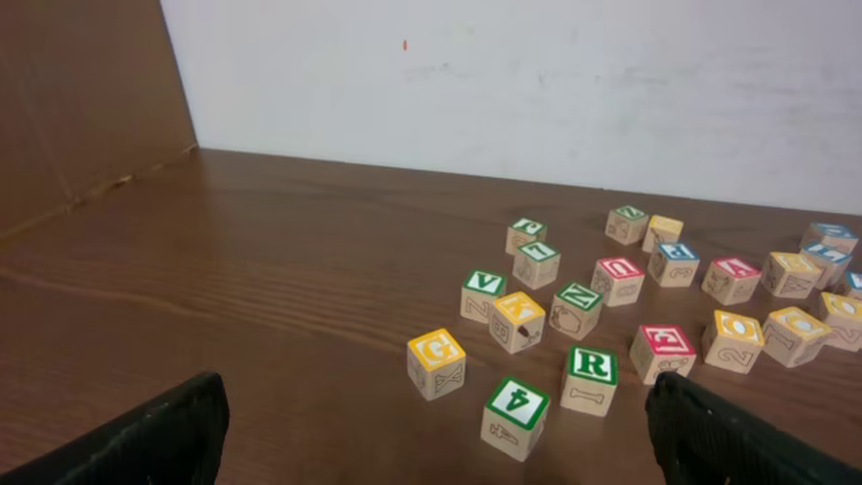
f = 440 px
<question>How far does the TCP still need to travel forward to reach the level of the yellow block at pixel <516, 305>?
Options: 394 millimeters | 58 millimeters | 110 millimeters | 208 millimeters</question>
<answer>208 millimeters</answer>
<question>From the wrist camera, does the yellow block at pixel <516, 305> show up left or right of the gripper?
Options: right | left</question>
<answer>right</answer>
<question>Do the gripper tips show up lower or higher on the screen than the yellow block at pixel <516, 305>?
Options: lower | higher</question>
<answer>lower</answer>
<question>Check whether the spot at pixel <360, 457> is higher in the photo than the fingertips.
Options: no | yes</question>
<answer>no</answer>
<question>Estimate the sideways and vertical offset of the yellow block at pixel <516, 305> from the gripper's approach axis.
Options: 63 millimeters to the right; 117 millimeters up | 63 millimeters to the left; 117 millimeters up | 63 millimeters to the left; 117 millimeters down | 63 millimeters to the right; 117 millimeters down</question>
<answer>63 millimeters to the right; 117 millimeters down</answer>
